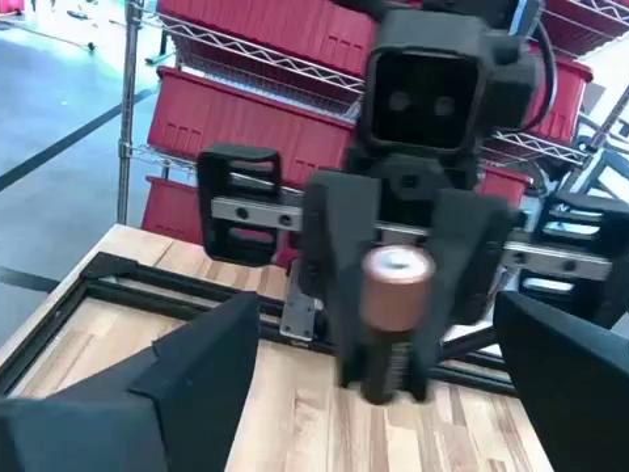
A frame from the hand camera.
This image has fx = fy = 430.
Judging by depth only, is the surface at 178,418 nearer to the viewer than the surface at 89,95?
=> yes
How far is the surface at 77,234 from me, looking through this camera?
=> The depth of the surface at 77,234 is 1.81 metres.
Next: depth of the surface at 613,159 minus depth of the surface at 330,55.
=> Along the optical axis, the surface at 613,159 lies beyond the surface at 330,55 by 1.96 metres.
